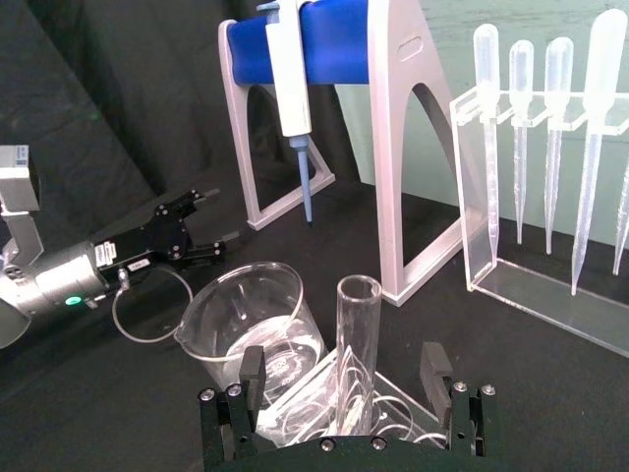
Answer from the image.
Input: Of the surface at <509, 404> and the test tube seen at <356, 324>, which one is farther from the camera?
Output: The surface at <509, 404>
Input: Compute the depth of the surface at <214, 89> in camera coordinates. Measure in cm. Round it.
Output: Approximately 82 centimetres
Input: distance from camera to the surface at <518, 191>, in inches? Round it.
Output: Approximately 12 inches
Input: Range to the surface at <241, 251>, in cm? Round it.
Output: Approximately 56 centimetres
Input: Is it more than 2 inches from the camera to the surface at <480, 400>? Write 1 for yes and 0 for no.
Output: 1
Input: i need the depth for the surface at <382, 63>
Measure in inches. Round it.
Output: Approximately 11 inches
